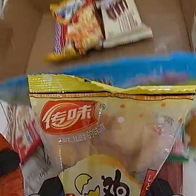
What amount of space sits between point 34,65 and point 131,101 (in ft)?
1.036

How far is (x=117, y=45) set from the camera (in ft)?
0.970

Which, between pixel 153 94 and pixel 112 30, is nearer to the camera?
pixel 153 94

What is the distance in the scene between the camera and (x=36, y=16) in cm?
39.8

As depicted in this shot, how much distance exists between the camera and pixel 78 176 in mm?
87

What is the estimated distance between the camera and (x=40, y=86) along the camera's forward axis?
0.298ft

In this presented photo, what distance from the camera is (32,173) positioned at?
1.001 feet

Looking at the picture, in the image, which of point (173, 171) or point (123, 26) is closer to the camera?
point (173, 171)

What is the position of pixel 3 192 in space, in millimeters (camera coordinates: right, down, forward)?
(-102, 97, 166)

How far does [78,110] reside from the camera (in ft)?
0.289

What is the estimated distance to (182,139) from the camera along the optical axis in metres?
0.210

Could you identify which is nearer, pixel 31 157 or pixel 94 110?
pixel 94 110

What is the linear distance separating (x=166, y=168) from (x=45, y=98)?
0.178 metres

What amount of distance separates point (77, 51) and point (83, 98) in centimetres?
23.2

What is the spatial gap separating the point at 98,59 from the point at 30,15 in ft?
0.688

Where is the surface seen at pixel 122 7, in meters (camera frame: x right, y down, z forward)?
(0.039, -0.150, 0.289)

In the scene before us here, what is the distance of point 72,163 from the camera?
0.088 m

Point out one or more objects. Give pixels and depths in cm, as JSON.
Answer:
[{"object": "yellow bag", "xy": [110, 139], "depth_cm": 8.4}]
